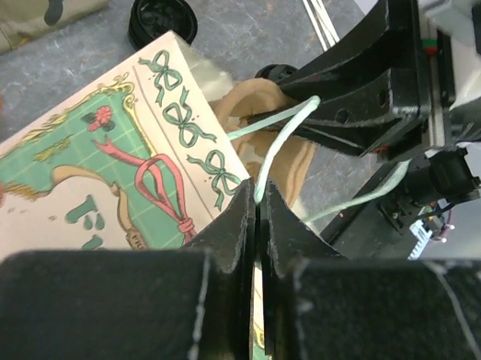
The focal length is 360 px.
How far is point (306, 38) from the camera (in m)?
0.707
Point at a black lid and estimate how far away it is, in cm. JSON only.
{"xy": [160, 11], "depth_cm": 49.8}
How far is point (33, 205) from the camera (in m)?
0.200
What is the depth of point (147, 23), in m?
0.483
